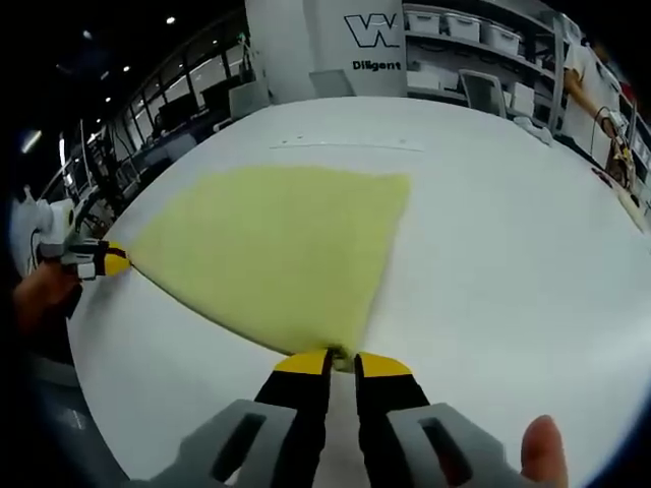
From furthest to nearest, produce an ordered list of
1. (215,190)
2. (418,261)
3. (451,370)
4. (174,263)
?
(215,190)
(174,263)
(418,261)
(451,370)

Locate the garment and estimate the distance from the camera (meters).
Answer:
(276,244), 0.182 meters

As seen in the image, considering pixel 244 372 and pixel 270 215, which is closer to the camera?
pixel 244 372

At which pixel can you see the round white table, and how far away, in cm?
[509, 234], 16.6 cm

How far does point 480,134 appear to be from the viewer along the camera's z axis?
1.189 ft

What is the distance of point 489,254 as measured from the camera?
0.508ft

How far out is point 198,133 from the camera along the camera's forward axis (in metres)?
1.441

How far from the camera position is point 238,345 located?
0.132 metres

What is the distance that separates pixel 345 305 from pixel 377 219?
0.091 meters

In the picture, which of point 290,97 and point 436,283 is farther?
point 290,97

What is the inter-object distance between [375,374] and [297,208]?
6.83 inches

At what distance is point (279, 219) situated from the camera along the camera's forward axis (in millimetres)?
205

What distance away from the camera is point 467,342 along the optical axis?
0.374ft

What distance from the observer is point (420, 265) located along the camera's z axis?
0.519 ft

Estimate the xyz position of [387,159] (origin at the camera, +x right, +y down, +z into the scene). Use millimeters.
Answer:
(69, -137, 279)

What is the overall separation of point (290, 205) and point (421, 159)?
0.202m

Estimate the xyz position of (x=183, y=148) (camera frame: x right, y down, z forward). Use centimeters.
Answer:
(-150.4, -103.2, 148.5)

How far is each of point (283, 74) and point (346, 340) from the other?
8.392 feet

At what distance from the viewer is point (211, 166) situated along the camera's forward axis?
37.9cm
